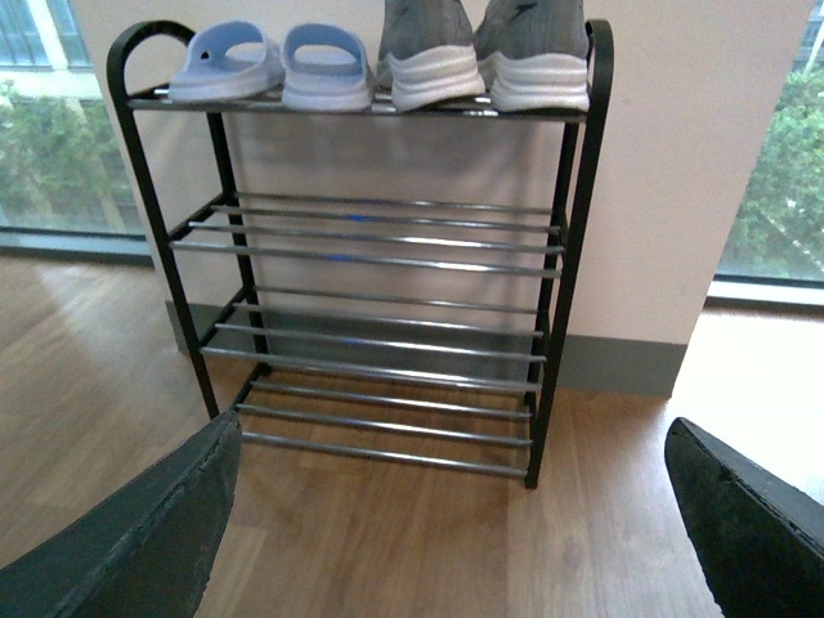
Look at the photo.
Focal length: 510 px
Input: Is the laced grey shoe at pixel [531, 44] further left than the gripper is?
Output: No.
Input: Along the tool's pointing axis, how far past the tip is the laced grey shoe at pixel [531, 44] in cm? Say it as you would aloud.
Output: Forty centimetres.
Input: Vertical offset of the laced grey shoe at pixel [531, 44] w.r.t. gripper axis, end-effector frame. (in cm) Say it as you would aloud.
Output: Up: five centimetres.
